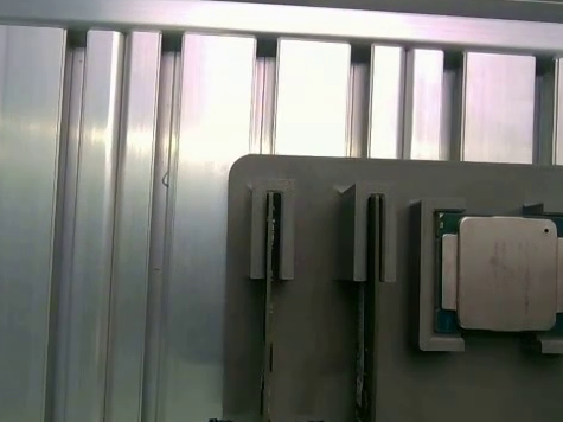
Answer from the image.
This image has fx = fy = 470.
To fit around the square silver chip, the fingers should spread 38 millimetres.
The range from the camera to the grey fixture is 184 millimetres.
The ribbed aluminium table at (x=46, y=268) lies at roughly 191 millimetres from the camera.
